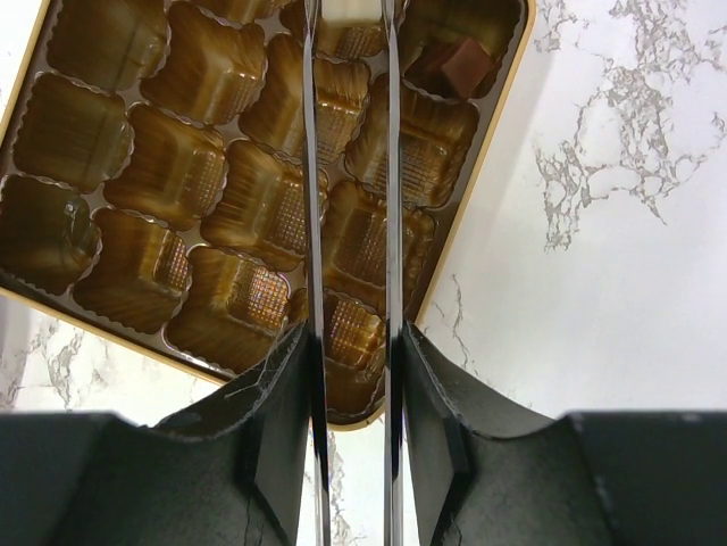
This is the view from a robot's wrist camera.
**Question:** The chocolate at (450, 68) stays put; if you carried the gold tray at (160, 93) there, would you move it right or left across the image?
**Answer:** right

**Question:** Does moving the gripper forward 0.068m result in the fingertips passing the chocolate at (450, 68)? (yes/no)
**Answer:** No

